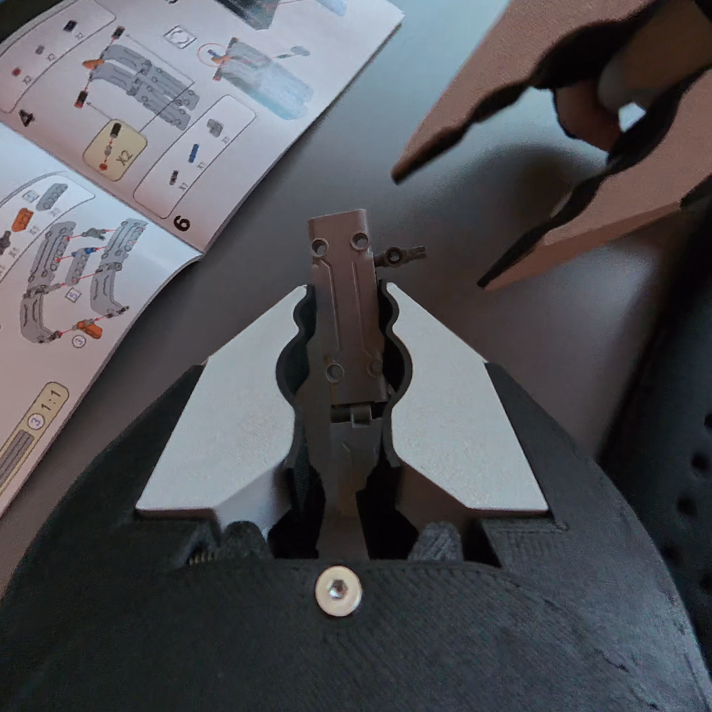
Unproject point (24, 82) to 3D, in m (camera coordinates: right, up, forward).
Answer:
(-0.146, 0.120, 0.157)

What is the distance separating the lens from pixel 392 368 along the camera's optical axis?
0.11 metres

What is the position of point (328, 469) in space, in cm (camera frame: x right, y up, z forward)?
(-1.2, -4.8, 17.4)

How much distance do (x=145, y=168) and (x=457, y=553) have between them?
18.8cm

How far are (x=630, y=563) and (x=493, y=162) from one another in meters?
0.21

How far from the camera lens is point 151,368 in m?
0.16

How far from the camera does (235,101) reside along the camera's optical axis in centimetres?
17.7

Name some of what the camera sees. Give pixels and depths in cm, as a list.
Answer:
- open instruction booklet (99,141): 16.1 cm
- small dark pin (398,255): 14.5 cm

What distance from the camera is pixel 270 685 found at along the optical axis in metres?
0.05

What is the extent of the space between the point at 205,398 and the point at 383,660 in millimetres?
59

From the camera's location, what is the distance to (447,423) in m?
0.08

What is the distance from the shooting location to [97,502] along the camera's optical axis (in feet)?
0.22

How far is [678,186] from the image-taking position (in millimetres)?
119

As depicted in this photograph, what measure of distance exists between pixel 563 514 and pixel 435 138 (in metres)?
0.12

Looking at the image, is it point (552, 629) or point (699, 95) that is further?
point (699, 95)

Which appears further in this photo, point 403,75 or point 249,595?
point 403,75

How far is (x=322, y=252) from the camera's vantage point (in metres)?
0.15
